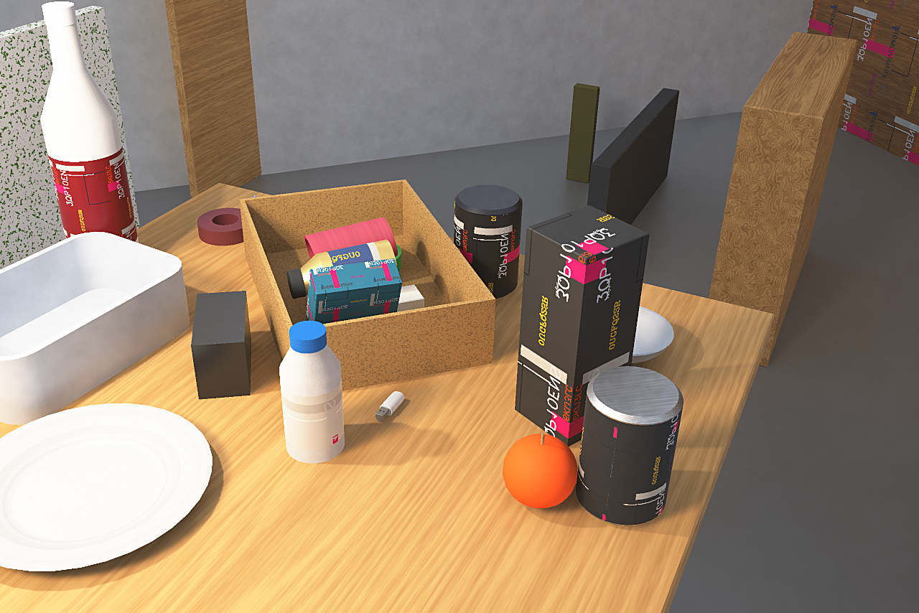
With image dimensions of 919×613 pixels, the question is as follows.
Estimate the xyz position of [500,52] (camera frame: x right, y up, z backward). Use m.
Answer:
(0.163, 1.018, -3.834)

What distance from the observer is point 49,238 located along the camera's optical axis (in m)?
1.297

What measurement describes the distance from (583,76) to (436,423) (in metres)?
3.385

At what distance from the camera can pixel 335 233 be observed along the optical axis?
1.039 m

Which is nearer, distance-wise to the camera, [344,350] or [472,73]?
[344,350]

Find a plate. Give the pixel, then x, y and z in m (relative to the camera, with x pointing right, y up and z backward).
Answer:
(96, 484), at (-0.299, -0.147, -0.788)

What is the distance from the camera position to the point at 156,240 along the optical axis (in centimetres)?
117.2

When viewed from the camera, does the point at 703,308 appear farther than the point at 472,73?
No

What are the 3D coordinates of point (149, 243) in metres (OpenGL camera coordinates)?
(-0.378, 0.077, -1.165)

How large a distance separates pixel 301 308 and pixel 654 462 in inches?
18.07

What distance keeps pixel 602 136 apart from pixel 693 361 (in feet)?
10.798

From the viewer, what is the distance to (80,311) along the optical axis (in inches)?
40.22

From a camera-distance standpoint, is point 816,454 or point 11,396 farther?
point 816,454

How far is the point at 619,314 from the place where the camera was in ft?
2.667

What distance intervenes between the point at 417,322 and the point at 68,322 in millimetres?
383

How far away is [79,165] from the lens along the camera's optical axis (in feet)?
3.275

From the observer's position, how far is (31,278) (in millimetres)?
988

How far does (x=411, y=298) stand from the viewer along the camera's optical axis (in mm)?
998
